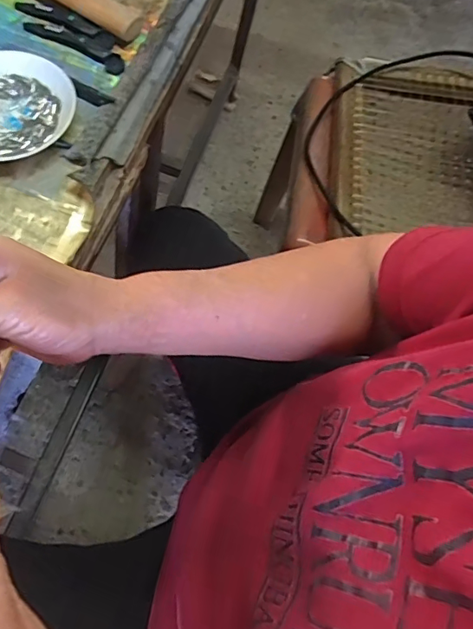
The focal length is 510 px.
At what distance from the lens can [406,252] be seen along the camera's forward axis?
0.328m

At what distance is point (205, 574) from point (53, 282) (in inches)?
8.40

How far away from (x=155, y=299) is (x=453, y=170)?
54.3 cm

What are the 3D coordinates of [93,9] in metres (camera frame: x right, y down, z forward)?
(-0.134, -0.284, 0.434)

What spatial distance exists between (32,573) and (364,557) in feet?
0.878

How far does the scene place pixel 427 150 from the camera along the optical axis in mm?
683

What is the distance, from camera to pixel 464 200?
68.3 cm

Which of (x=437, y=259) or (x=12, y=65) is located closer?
(x=437, y=259)

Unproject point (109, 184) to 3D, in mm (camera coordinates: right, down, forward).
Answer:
(-109, -111, 407)

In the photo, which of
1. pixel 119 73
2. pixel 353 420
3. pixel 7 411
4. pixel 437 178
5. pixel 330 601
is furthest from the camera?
pixel 437 178

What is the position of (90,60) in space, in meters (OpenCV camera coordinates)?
(-0.135, -0.234, 0.433)

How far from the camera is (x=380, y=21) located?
1296mm

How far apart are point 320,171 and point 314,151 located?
0.111ft

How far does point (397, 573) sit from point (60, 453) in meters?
0.570

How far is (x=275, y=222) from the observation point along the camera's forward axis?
3.463 ft

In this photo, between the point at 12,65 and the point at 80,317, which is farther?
the point at 12,65

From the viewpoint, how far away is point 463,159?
2.268ft

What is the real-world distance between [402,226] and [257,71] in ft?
2.501

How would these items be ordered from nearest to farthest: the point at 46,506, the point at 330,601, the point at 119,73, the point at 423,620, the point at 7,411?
the point at 423,620
the point at 330,601
the point at 7,411
the point at 119,73
the point at 46,506

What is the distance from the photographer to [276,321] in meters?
0.321

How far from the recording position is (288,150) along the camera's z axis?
94.3cm

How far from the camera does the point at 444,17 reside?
1.338 meters
